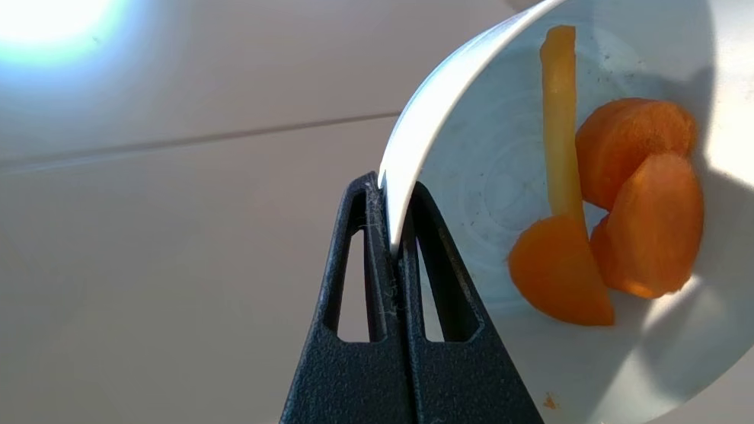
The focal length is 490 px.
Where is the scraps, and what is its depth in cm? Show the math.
Position in the image: (623, 232)
Opposite edges: (629, 293), (674, 153)
Size in the image = sqrt((674 - 629)**2 + (293 - 153)**2) = 147 px
Actual size ~ 5.0 cm
Depth = focal length * actual size / size in the image = 490 * 5.0 / 147 = 16.7 cm
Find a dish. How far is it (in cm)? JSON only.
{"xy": [731, 124], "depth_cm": 16.2}
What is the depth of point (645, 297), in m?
0.174
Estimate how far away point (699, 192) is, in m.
0.165
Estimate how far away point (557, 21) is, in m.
0.148
